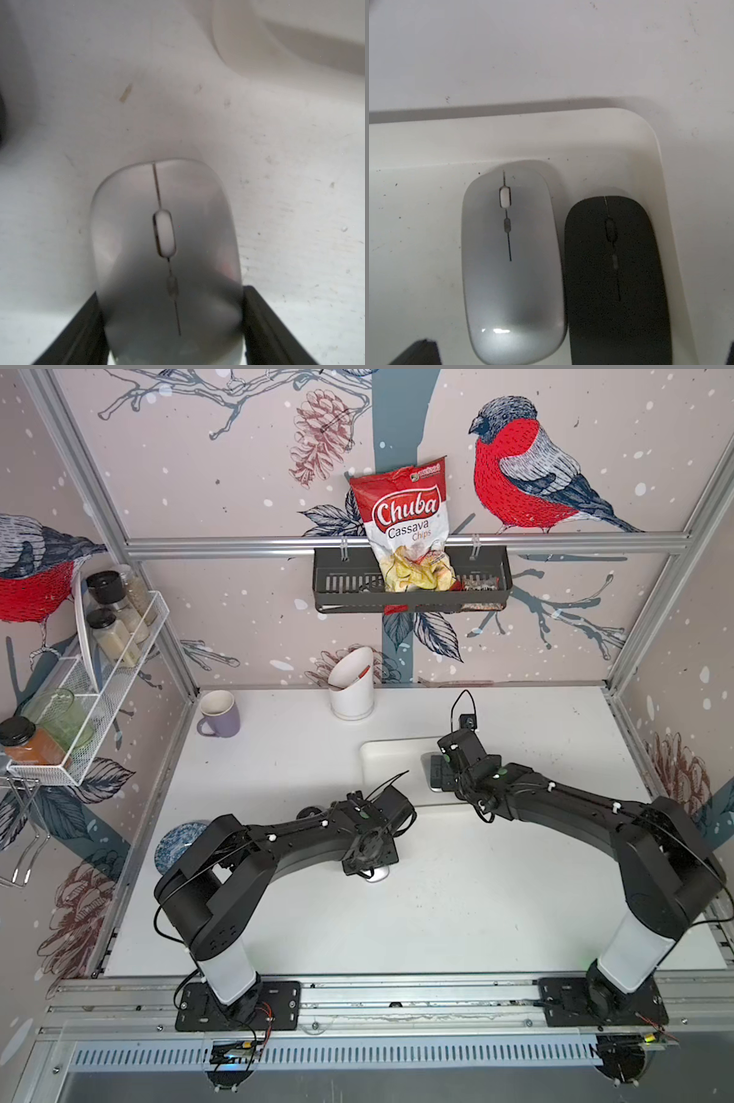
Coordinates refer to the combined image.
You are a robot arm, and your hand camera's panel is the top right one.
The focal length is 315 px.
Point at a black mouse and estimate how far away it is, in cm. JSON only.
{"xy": [615, 303], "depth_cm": 17.7}
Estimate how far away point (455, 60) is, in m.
0.26
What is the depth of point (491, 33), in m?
0.28
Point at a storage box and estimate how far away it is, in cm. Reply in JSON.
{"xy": [432, 129], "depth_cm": 20.3}
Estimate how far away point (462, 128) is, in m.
0.20
